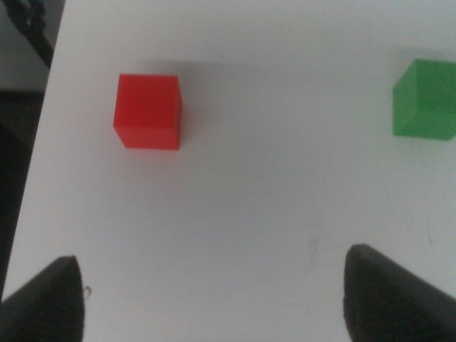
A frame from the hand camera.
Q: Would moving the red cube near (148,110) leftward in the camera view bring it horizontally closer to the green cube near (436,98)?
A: no
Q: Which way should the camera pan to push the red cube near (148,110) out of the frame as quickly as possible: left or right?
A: right
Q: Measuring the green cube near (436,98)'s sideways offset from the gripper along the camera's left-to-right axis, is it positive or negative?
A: positive
